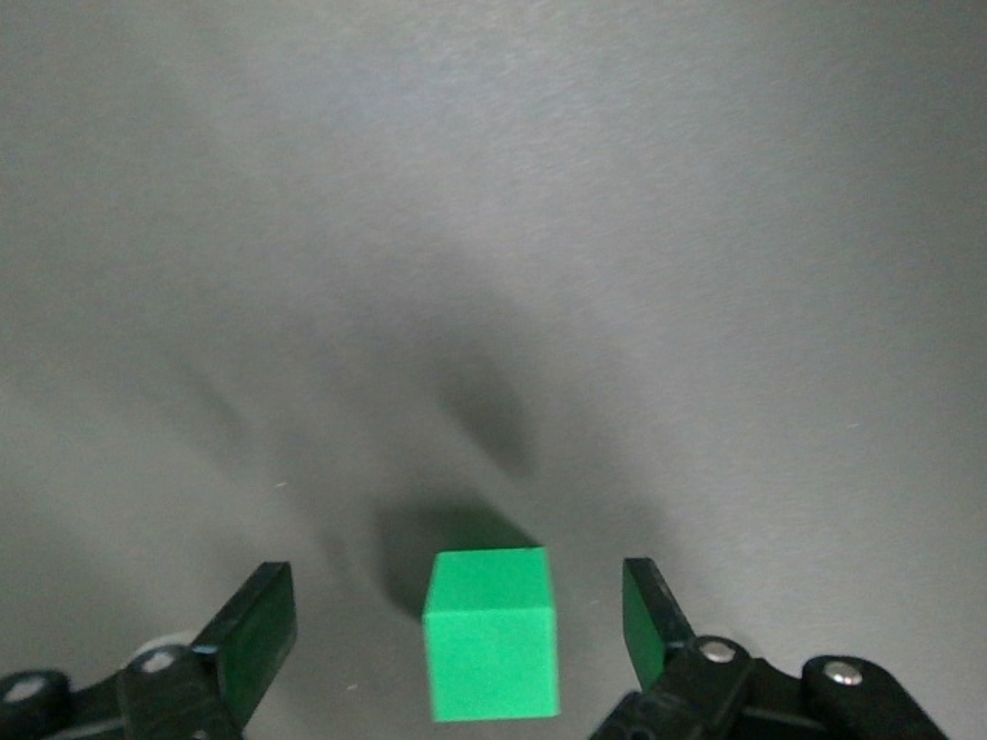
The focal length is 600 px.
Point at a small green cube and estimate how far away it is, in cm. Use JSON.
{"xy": [491, 634], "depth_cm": 15.6}
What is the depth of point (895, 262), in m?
0.170
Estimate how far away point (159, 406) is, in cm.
17.9
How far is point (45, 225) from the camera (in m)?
0.168
